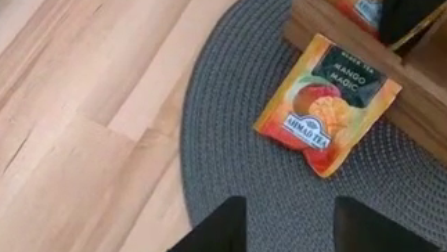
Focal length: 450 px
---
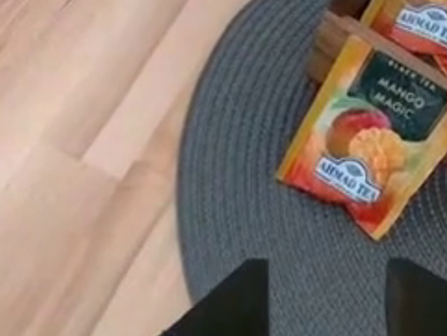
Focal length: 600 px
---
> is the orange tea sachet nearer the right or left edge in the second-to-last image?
right
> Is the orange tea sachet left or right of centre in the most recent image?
right
